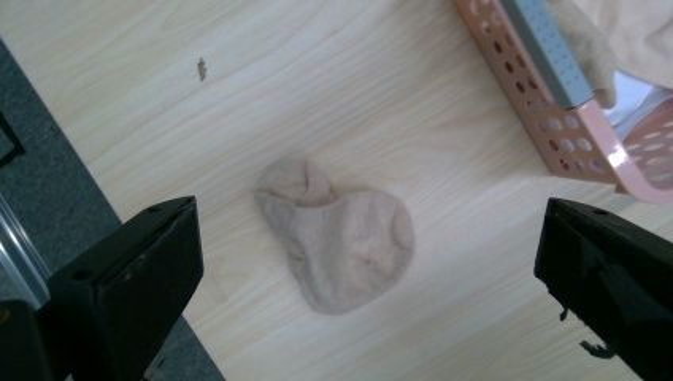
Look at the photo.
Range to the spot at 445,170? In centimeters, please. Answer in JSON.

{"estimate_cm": 25.4}

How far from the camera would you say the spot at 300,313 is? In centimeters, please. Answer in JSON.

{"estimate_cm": 26.3}

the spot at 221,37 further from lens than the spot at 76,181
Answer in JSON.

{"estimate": false}

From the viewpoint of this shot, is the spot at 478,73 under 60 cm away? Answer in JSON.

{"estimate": true}

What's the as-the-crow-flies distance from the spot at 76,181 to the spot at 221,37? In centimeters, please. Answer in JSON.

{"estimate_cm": 92.1}

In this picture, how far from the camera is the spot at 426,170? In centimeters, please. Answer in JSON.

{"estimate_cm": 25.4}

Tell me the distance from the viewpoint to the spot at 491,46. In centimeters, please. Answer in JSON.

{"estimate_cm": 22.8}

